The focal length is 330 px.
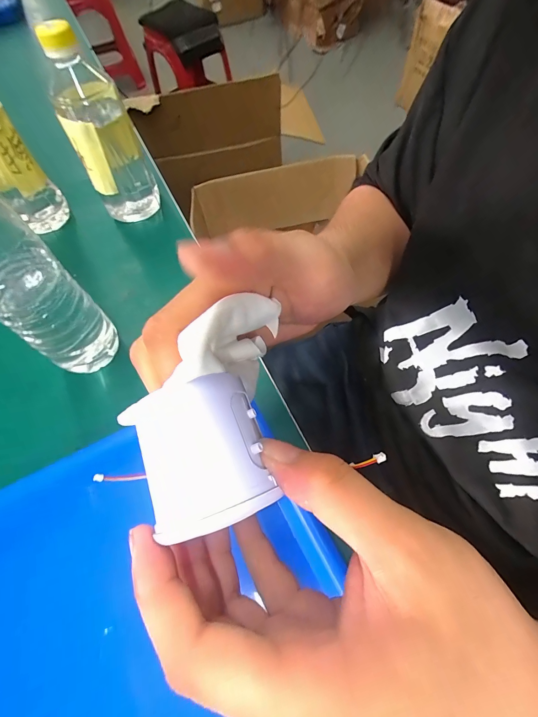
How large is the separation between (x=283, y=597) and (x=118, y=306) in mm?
320

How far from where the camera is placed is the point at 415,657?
0.329ft

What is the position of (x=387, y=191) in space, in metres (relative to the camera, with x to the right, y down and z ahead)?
(0.114, -0.160, 0.314)

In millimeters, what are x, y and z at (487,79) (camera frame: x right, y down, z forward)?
(133, -170, 200)

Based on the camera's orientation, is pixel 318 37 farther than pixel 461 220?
Yes

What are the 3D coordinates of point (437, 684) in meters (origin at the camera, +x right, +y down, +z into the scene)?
(0.050, 0.097, 0.098)

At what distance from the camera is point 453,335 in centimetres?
27.8

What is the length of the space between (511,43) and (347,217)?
13.0 centimetres

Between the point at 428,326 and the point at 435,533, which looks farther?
the point at 428,326

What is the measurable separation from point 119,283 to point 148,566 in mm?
335

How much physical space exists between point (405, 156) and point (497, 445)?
9.88 inches

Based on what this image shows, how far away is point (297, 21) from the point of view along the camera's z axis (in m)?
2.055

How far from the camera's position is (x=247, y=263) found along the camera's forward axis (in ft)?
0.417

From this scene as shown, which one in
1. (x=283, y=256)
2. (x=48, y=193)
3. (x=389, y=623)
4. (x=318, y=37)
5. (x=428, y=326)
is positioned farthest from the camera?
(x=318, y=37)

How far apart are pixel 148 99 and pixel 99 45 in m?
1.414

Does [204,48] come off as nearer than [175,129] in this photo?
No

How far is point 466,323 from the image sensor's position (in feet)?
0.863

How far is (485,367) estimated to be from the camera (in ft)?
0.863

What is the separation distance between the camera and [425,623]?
0.104m

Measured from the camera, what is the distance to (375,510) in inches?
4.71

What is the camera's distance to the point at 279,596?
0.152 meters

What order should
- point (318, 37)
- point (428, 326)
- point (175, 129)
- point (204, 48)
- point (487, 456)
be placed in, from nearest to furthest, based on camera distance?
point (487, 456)
point (428, 326)
point (175, 129)
point (204, 48)
point (318, 37)

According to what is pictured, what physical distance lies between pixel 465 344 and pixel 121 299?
34.6 centimetres
